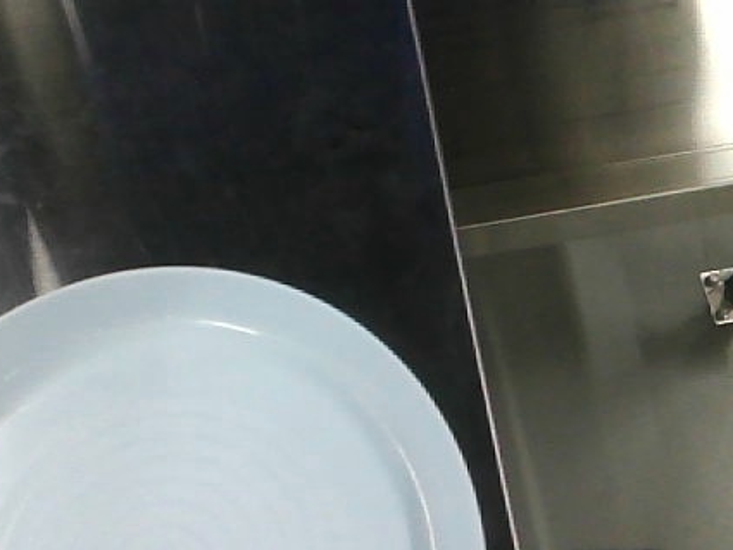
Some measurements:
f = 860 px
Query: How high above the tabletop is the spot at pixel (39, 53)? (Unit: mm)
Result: 0
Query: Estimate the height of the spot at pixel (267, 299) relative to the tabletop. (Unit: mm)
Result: 19
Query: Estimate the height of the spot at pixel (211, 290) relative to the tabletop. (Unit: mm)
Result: 18
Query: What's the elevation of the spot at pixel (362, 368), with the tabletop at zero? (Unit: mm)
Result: 16
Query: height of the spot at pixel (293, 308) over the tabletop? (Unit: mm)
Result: 19
